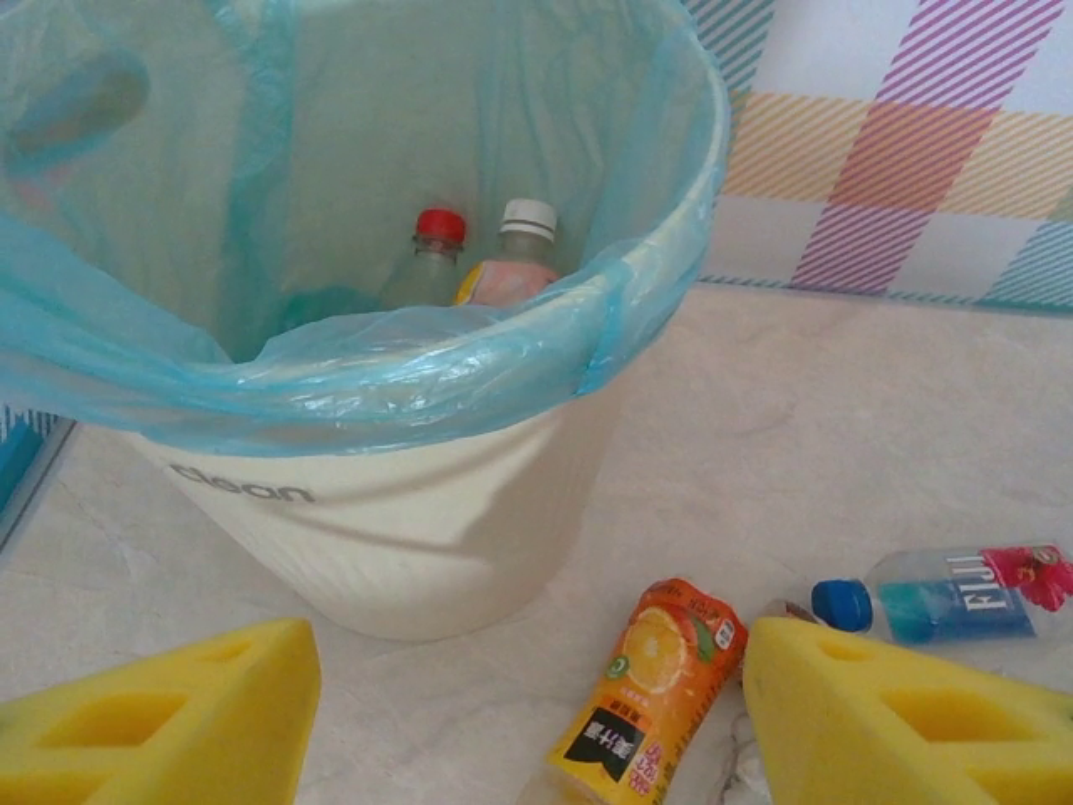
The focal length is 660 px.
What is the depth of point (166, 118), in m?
0.304
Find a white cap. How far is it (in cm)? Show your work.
Pixel: (530, 217)
Edges: (506, 214), (555, 222)
Apparent size = √((555 - 506)² + (222 - 214)²) = 50 px
Real size ≈ 2.8 cm
Depth = focal length × real size / apparent size = 660 × 2.8 / 50 = 37.0 cm
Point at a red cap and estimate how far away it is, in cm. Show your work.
Pixel: (441, 225)
Edges: (419, 220), (465, 229)
Apparent size = √((465 - 419)² + (229 - 220)²) = 47 px
Real size ≈ 2.8 cm
Depth = focal length × real size / apparent size = 660 × 2.8 / 47 = 39.3 cm
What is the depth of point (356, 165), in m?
0.379
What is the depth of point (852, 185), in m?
0.518
